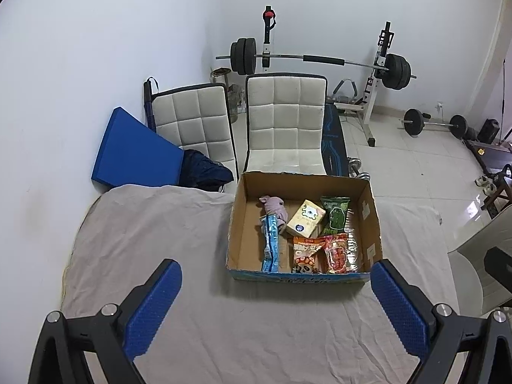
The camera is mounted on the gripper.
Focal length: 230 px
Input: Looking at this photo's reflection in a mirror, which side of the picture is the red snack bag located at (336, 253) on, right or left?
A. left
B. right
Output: A. left
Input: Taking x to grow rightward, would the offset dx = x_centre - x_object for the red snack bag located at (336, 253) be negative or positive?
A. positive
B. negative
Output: B. negative
